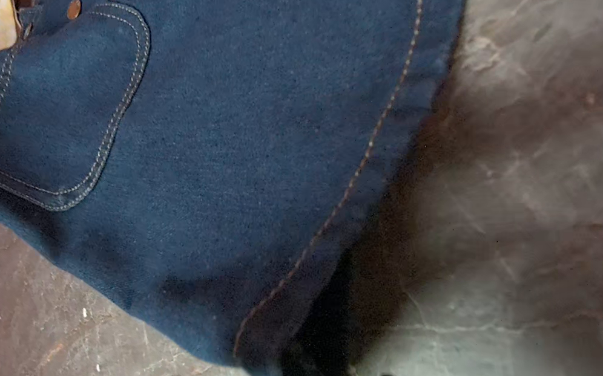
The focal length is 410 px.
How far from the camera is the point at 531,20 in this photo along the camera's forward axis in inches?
4.37

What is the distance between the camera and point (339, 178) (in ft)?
0.463

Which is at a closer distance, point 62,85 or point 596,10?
point 596,10

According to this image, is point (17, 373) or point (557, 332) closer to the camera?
point (557, 332)

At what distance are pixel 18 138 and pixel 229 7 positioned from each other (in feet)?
0.661

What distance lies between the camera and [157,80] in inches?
8.26

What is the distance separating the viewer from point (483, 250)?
119 millimetres

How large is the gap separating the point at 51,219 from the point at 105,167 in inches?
2.45

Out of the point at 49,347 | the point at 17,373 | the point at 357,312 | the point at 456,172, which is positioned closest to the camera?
the point at 456,172

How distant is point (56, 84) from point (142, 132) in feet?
0.321

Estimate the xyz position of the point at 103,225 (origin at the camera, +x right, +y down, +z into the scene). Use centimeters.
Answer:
(-12.0, 2.1, 23.9)

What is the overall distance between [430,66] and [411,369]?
89 mm

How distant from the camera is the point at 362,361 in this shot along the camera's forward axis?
0.146 meters

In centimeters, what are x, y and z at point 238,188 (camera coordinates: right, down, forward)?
(-2.6, 0.0, 16.7)

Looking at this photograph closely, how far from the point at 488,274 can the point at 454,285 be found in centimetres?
1.0

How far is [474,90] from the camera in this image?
0.120m

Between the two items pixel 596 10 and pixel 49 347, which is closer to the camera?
pixel 596 10

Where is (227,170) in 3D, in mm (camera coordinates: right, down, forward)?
(-32, -7, 171)

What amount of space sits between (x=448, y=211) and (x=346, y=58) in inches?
2.23

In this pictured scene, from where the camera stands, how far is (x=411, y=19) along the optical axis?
0.127m

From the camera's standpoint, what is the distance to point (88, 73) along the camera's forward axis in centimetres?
24.7

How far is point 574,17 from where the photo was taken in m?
0.105

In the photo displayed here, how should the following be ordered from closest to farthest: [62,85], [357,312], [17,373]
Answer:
[357,312], [62,85], [17,373]
